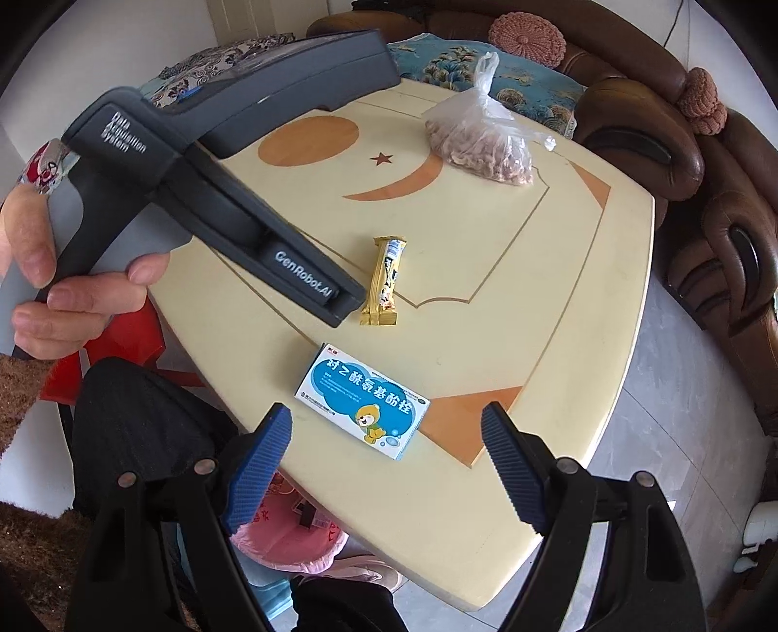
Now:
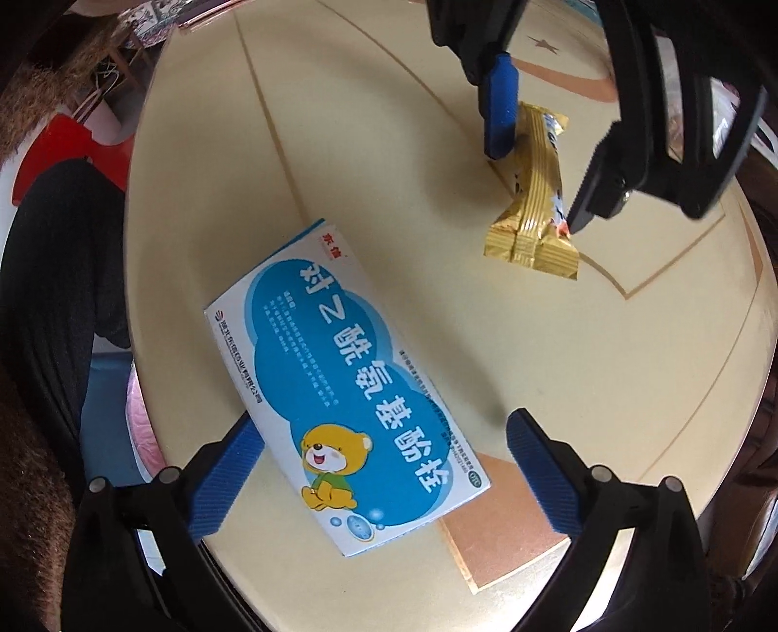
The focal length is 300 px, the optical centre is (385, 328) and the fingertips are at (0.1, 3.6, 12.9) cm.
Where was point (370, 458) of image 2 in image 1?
[380, 412]
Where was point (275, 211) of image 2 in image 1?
[298, 345]
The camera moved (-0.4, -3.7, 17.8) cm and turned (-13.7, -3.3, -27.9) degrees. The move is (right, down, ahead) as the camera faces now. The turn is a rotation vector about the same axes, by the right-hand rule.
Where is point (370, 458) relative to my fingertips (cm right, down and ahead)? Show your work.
In image 1: (380, 412)
Lens distortion: small
Without the rotation = (380, 412) rotated by (13.7, 3.3, 27.9) degrees = (376, 333)
Shift in y = 333 - 458 = -125 px
Pixels from centre = 333 - 328 = 5 px
Depth = (focal length × move down - pixels from centre × move ahead) / shift = (300 × (-3.7) - 5 × 17.8) / (-125) = (-1110 - 89) / (-125) = -1199 / (-125) = 9.6 cm
Right of the camera ≈ -0.5 cm
Down from the camera ≈ 4.5 cm
From the fingertips = (right, down, depth) - fingertips = (-0.5, 4.5, 9.6) - (0.1, 3.6, 12.9) = (-0.6, 0.9, -3.3) cm
If I closed now, would that point be between the fingertips? maybe
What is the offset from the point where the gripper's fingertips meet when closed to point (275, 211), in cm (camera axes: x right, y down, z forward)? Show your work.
In image 1: (298, 345)
Lens distortion: too large to triangulate
Estimated depth ≈ 13.1 cm
Right of the camera ≈ -5.3 cm
Down from the camera ≈ -5.7 cm
From the fingertips = (right, down, depth) - fingertips = (-5.3, -5.7, 13.1) - (0.1, 3.6, 12.9) = (-5.4, -9.3, 0.2) cm
If I closed now, would that point be between the fingertips? no
